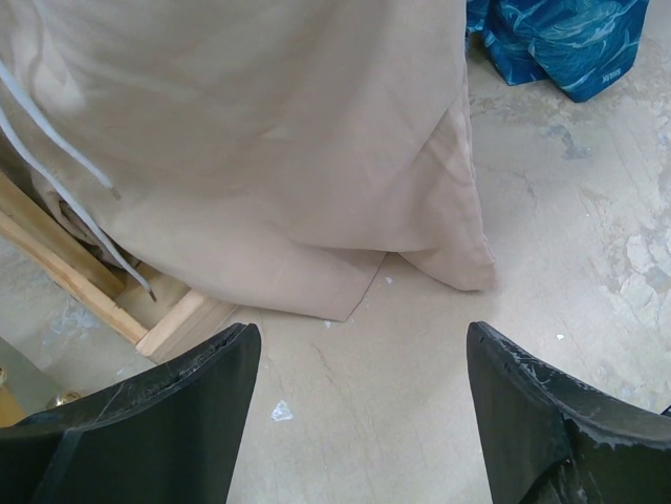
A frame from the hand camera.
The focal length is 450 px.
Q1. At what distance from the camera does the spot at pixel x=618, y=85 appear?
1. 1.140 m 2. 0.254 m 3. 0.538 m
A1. 3. 0.538 m

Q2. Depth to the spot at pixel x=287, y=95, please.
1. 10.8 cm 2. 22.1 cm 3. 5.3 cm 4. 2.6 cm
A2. 2. 22.1 cm

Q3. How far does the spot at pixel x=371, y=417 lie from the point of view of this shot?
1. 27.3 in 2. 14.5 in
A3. 2. 14.5 in

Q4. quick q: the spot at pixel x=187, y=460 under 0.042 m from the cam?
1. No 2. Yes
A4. 1. No

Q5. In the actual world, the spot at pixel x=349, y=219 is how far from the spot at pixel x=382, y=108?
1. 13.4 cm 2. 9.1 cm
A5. 2. 9.1 cm

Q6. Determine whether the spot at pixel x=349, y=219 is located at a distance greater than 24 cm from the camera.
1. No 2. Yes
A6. 2. Yes

